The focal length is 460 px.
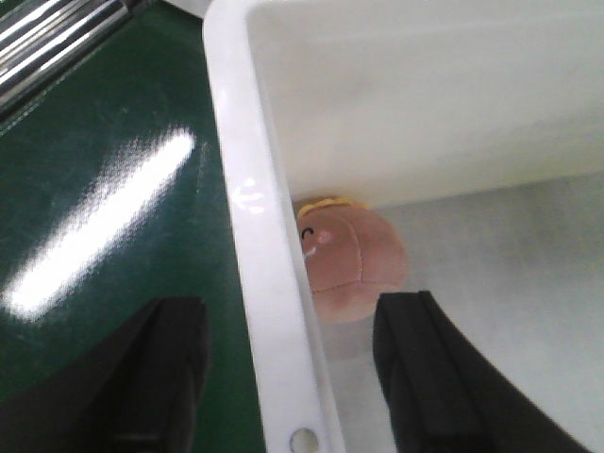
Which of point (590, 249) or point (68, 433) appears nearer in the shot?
point (68, 433)

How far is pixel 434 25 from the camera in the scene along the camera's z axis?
0.617ft

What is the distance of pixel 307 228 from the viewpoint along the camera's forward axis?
29.0cm

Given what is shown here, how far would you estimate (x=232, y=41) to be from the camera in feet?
0.51

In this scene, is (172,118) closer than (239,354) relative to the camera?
No

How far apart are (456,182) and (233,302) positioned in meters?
0.19

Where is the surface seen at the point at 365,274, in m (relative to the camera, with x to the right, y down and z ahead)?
(0.047, 0.042, 0.284)

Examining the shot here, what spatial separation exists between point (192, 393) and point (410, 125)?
202 mm

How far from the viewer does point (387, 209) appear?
1.230 feet

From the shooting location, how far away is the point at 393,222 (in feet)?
1.22

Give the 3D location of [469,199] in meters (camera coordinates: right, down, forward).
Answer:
(0.148, -0.005, 0.381)

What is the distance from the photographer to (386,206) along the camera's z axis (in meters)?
0.38

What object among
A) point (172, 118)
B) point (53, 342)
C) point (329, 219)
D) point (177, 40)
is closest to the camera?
point (329, 219)

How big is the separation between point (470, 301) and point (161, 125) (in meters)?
0.29

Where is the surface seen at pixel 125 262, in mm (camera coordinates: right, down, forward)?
(-122, 43, 350)

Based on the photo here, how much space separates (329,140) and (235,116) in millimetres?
121

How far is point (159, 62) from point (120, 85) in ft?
0.13

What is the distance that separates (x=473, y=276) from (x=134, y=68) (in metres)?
0.34

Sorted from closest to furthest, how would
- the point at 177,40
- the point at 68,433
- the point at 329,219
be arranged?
the point at 68,433, the point at 329,219, the point at 177,40

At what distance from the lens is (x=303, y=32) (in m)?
0.18

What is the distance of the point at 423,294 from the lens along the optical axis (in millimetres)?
105

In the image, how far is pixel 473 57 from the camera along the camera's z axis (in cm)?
21.1

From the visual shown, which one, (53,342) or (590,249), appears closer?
(53,342)
